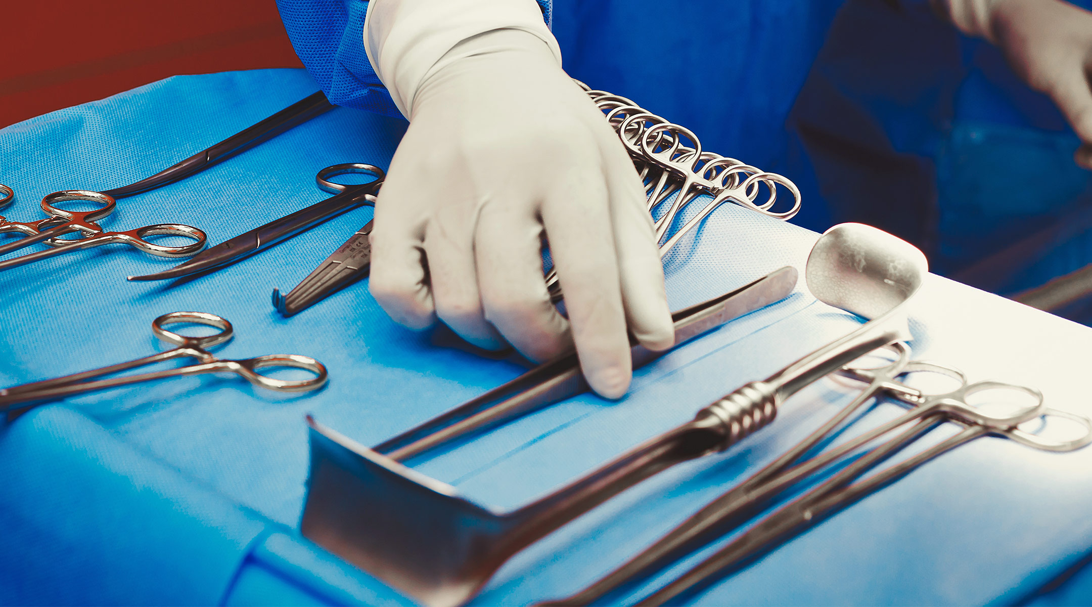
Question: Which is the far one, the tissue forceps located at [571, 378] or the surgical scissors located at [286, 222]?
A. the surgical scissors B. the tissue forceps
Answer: A.

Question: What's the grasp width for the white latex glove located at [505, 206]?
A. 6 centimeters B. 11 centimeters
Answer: B.

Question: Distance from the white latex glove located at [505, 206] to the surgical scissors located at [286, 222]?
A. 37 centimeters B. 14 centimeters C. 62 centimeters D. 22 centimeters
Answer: B.

